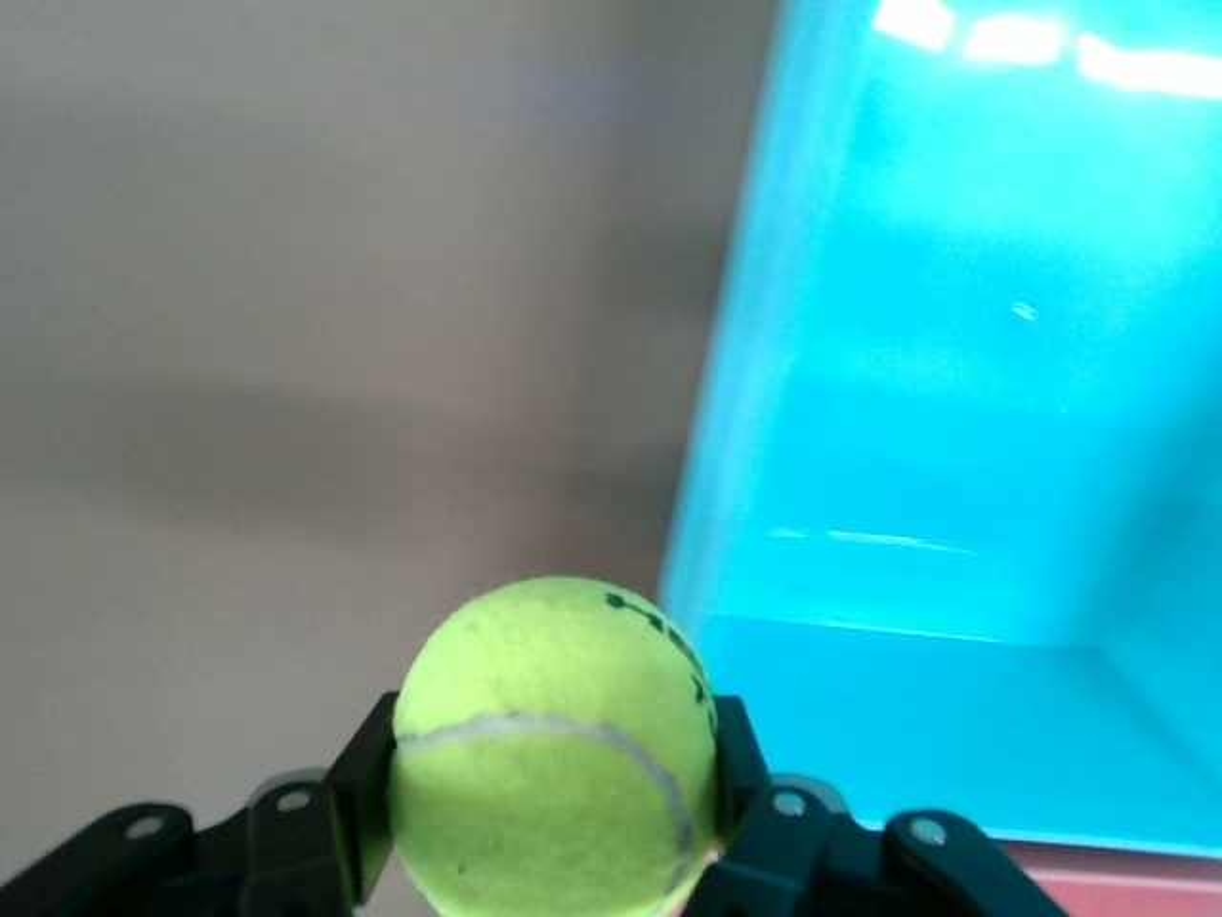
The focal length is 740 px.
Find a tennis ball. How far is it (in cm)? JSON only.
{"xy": [554, 763], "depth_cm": 12.0}
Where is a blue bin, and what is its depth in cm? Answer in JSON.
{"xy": [944, 558], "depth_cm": 33.6}
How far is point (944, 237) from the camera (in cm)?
27.1
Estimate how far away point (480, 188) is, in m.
0.25
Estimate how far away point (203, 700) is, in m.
0.33
